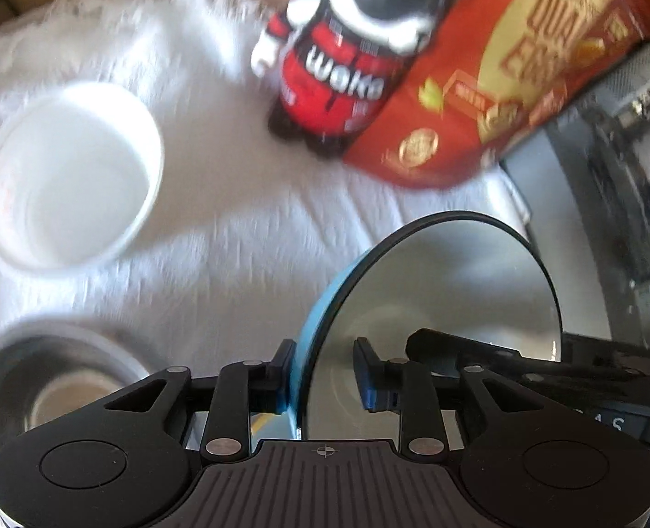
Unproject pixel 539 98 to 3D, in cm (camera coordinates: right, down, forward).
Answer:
(20.0, -15.5, 24.8)

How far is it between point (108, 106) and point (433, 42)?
0.241 metres

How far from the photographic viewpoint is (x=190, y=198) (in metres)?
0.276

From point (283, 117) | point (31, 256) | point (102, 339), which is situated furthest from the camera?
point (283, 117)

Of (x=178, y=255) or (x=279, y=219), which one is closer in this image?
(x=178, y=255)

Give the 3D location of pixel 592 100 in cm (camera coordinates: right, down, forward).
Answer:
(35.7, -21.8, 31.4)

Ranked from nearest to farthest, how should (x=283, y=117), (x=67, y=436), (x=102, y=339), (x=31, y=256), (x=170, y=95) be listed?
(x=67, y=436)
(x=102, y=339)
(x=31, y=256)
(x=170, y=95)
(x=283, y=117)

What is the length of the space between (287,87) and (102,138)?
0.170 metres

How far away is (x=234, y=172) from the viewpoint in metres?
0.300

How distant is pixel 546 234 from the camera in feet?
1.237

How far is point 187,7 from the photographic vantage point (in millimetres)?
229

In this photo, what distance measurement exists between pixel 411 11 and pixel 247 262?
0.230 m

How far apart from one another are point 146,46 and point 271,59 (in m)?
0.120

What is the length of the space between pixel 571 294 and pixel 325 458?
415mm

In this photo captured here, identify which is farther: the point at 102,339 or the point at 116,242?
the point at 116,242

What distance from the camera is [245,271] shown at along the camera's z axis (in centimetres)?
28.0

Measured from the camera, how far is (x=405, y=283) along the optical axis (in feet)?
0.540

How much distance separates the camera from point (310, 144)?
0.344m

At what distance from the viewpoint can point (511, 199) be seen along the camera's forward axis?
414 millimetres

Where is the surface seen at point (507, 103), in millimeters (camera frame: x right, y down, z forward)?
(151, -133, 232)

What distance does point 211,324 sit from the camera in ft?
0.837

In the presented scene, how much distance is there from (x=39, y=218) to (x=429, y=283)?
0.301 metres

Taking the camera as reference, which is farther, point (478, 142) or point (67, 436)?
point (478, 142)
